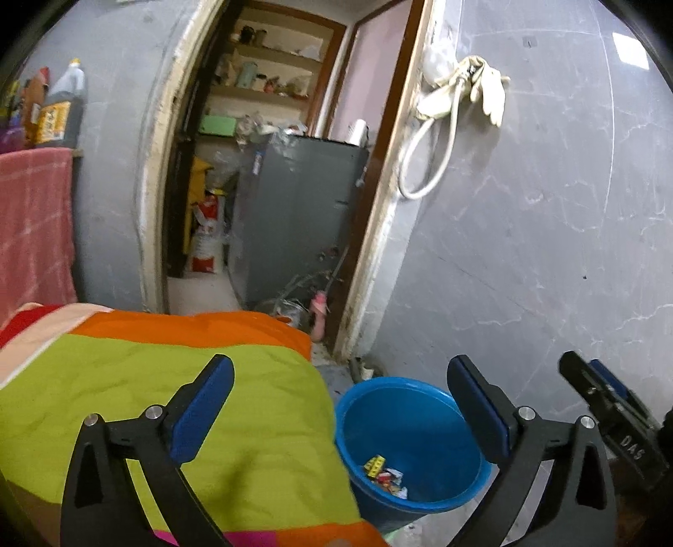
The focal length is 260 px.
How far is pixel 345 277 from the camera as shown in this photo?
99.9 cm

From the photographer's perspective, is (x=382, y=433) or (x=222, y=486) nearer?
(x=222, y=486)

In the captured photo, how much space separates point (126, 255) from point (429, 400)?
0.80 metres

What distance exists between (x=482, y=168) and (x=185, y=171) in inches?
54.27

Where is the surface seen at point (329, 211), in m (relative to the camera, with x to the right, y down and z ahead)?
(-0.038, -0.329, 1.148)

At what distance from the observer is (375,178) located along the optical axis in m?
0.84

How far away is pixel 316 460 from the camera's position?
174 mm

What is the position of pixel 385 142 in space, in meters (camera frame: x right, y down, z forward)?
(0.165, -0.487, 0.783)

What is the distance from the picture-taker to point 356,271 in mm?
942

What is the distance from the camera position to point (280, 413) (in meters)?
0.21

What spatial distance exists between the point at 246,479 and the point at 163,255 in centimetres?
72.7

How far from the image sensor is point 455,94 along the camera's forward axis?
0.54m

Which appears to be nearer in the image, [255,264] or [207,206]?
[255,264]

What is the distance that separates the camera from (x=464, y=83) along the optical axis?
522 mm

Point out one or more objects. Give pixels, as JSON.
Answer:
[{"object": "blue plastic bin", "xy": [348, 425]}]

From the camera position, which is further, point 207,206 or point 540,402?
point 207,206

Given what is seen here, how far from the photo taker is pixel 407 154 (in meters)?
0.63

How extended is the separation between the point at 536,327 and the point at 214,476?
2.199 feet
